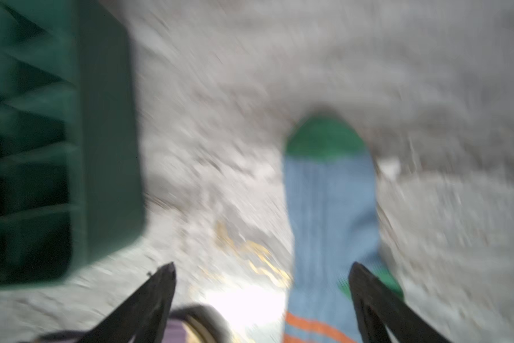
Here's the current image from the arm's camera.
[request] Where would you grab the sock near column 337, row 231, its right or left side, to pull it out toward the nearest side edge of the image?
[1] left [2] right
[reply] 2
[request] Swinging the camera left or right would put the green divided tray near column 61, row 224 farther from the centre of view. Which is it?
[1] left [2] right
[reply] 2
